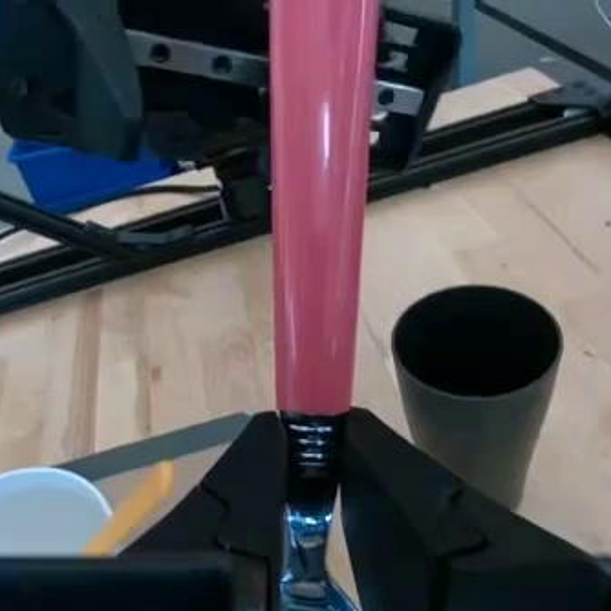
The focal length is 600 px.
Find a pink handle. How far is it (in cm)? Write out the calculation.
Pixel: (322, 46)
Edge pixels: (273, 206), (363, 206)
Size in pixels = 363 - 273 = 90 px
Real size: about 1.4 cm
Distance = focal length * real size / size in pixels = 600 * 1.4 / 90 = 9.3 cm
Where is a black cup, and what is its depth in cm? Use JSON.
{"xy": [476, 332], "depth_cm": 31.3}
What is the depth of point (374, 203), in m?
0.610
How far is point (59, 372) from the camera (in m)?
0.542
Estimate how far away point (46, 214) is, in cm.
57.5
